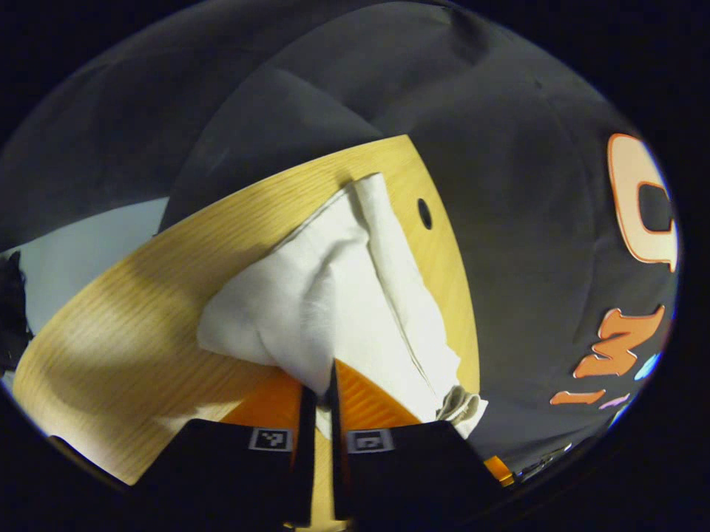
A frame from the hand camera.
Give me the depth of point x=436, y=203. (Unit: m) 0.503 m.
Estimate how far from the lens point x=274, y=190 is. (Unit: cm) 16.9 cm.
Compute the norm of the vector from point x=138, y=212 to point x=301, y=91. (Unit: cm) 70.4 cm.
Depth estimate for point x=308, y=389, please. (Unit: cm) 10.3 cm.
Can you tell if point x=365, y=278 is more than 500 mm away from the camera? Nope.
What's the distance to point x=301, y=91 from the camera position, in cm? 29.4 cm.
